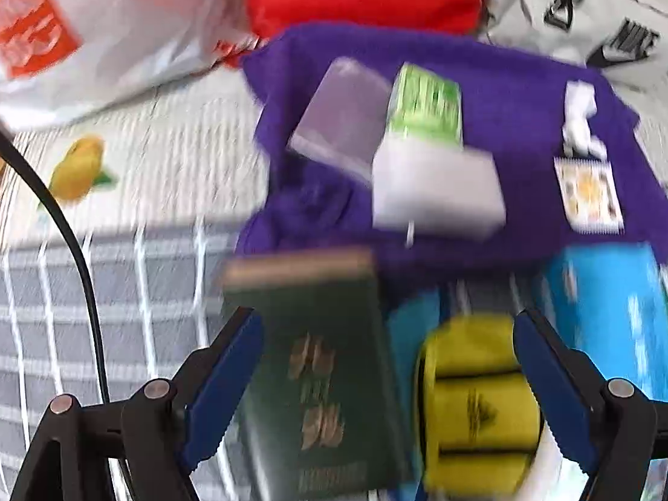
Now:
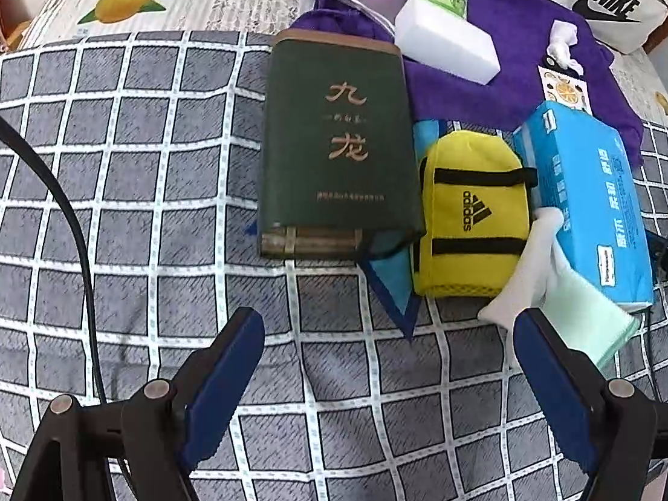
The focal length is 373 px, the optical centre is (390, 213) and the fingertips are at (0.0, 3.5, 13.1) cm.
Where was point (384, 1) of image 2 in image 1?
[358, 134]
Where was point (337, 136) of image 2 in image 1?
[307, 421]
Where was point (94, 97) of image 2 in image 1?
[70, 320]
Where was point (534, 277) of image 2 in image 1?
[546, 481]
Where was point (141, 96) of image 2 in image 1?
[113, 321]
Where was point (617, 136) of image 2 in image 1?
[649, 257]
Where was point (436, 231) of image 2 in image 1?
[441, 435]
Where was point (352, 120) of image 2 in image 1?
[321, 391]
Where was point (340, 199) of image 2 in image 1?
[323, 478]
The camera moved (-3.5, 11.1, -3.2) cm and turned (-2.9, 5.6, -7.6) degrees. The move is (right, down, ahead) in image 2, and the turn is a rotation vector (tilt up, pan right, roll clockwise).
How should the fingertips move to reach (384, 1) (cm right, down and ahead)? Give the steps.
Same point in image 1: (358, 134)
Lens distortion: too large to triangulate
Depth by eye ≈ 28.7 cm
Right of the camera ≈ -0.5 cm
Down from the camera ≈ -18.4 cm
Offset = (right, down, depth) - fingertips = (-0.5, -18.4, 28.7) - (0.0, 3.5, 13.1) = (-0.5, -21.9, 15.6) cm
Between the fingers? no
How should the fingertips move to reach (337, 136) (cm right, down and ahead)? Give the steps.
Same point in image 1: (307, 421)
Lens distortion: too large to triangulate
Depth by eye ≈ 17.5 cm
Right of the camera = (x - centre x) × depth / focal length = (337 - 390) × 17.5 / 373 = -2.5 cm
Down from the camera = (y - centre y) × depth / focal length = (136 - 213) × 17.5 / 373 = -3.6 cm
Offset = (right, down, depth) - fingertips = (-2.5, -3.6, 17.5) - (0.0, 3.5, 13.1) = (-2.5, -7.1, 4.4) cm
Between the fingers? no
